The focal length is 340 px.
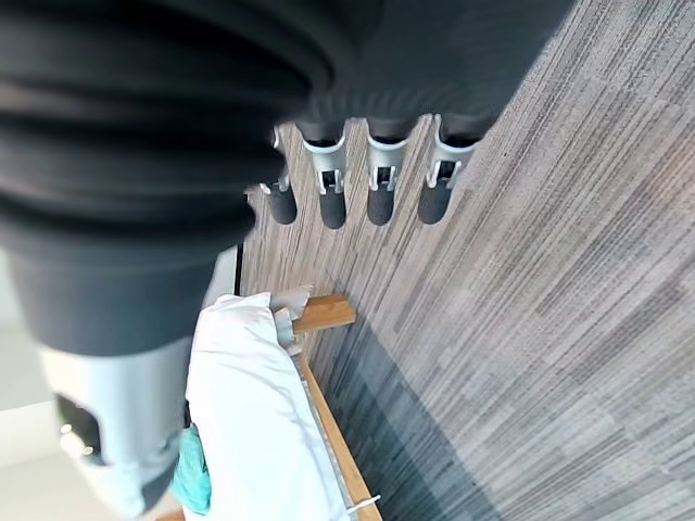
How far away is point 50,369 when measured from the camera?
0.221ft

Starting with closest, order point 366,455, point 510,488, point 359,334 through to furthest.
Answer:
1. point 510,488
2. point 359,334
3. point 366,455

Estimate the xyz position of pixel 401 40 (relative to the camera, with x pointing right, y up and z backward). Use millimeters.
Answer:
(13, 44, -64)

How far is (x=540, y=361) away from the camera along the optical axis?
700 mm

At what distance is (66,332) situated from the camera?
0.062 m

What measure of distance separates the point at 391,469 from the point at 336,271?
725mm

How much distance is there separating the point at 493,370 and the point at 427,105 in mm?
834

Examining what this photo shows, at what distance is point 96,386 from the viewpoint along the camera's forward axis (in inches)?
2.68

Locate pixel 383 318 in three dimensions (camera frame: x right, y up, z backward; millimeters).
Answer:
(168, -133, -1092)

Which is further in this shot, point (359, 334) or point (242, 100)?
point (359, 334)

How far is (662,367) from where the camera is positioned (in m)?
0.537

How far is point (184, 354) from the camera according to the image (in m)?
0.080

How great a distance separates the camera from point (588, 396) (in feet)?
2.086

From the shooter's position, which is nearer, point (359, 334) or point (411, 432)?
point (411, 432)

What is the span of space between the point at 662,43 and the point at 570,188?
22.5 cm

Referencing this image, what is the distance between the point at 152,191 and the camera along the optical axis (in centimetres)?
5.4

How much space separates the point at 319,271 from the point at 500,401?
2.615 feet

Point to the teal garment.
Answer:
(197, 478)
